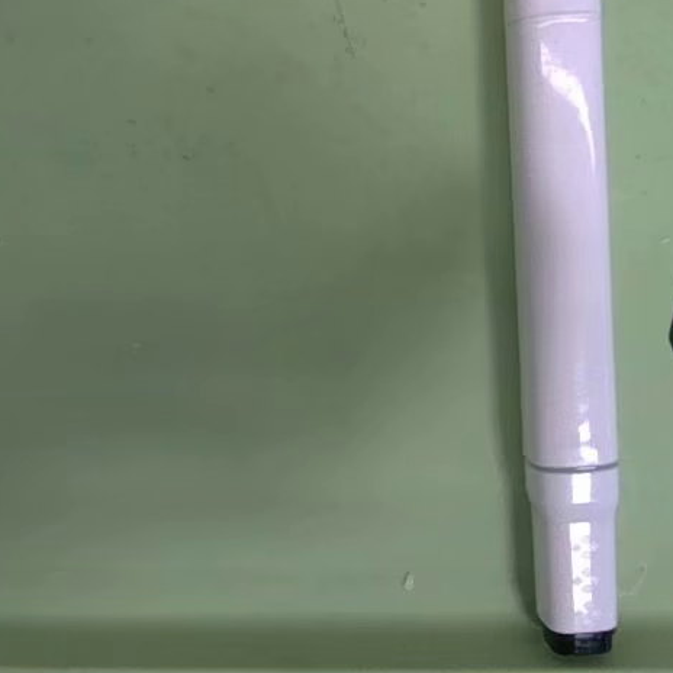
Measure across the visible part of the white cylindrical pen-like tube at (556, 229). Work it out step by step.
Real size ≈ 1.6 cm
Opposite edges: (515, 231), (608, 227)
Size in pixels = √((608 - 515)² + (231 - 227)²) = 93 px
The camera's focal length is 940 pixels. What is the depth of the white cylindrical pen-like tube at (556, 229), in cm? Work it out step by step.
Depth = focal length · real size / size in pixels = 940 · 1.6 / 93 = 16.2 cm
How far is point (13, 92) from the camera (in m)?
0.183
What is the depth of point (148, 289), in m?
0.185
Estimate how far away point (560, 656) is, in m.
0.180
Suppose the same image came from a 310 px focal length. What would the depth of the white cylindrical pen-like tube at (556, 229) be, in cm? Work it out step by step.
Depth = focal length · real size / size in pixels = 310 · 1.6 / 93 = 5.3 cm
